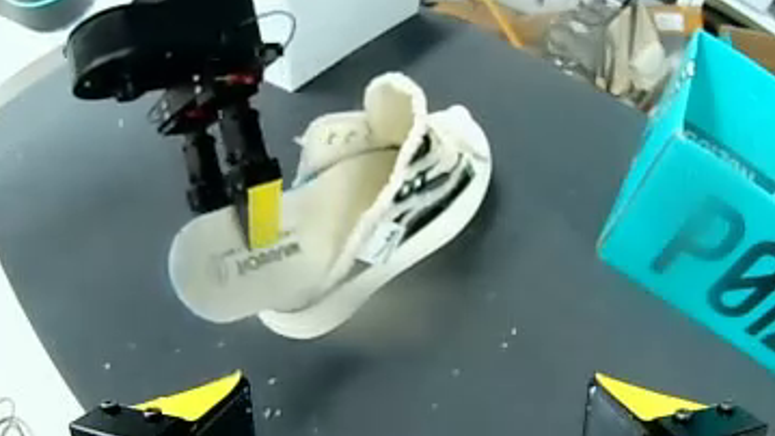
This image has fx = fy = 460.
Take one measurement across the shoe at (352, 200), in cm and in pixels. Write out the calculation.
Actual size ≈ 12.6 cm
Edge pixels: (304, 137), (405, 269)
Size in the image = √((405 - 304)² + (269 - 137)²) = 166 px
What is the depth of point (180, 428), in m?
0.07
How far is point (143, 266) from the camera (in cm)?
34.0
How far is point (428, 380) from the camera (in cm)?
31.6
